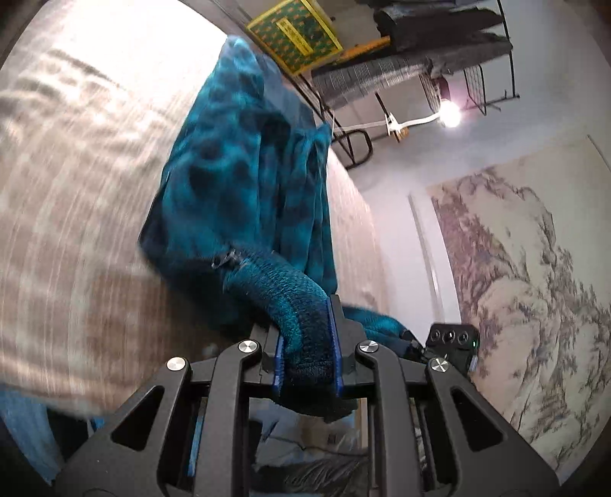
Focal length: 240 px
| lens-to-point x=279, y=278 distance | 11.2 centimetres. |
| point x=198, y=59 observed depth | 27.2 centimetres. |
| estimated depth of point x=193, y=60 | 26.1 centimetres. |
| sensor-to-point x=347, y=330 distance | 9.2 centimetres. |
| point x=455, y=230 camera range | 126.0 centimetres. |
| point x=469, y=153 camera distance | 135.4 centimetres. |
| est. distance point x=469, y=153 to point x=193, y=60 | 182.9 centimetres. |
